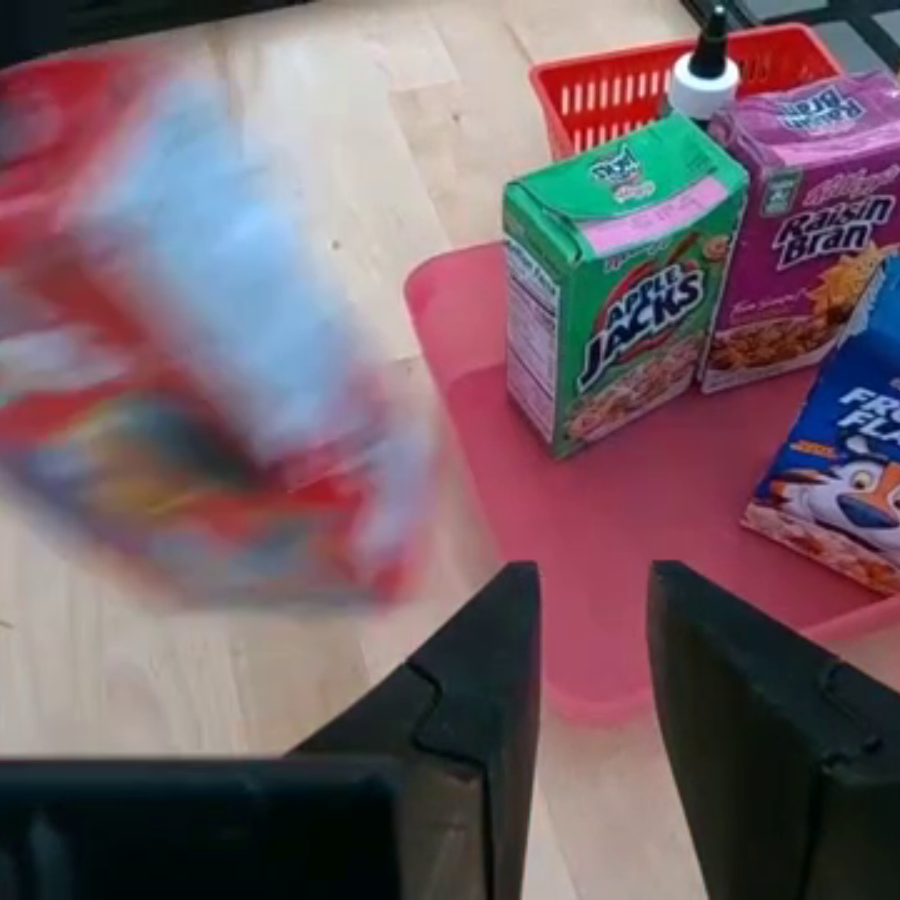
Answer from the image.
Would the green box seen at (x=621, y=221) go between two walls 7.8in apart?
yep
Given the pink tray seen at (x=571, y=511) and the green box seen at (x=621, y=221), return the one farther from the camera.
I'd go with the pink tray.
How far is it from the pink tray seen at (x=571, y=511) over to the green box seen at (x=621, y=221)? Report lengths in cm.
Best guess: 12.6cm.
